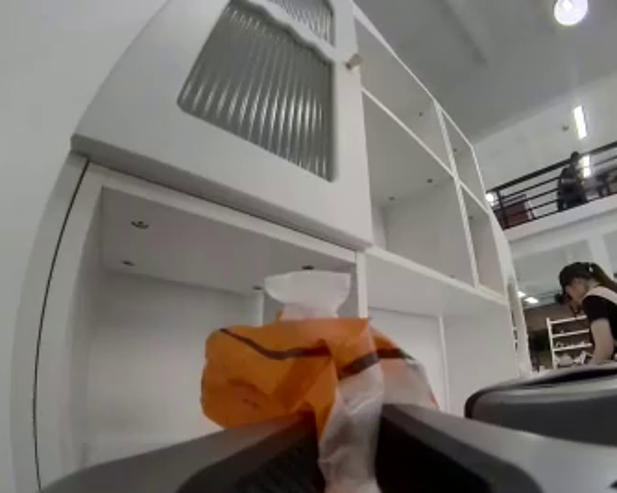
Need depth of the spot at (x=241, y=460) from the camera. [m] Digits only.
0.058
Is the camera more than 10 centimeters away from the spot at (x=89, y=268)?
yep
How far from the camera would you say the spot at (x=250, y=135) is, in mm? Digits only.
253
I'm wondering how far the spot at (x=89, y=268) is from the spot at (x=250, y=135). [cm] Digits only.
18.3
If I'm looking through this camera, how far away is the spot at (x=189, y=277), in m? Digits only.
0.364
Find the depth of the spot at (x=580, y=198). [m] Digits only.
2.409
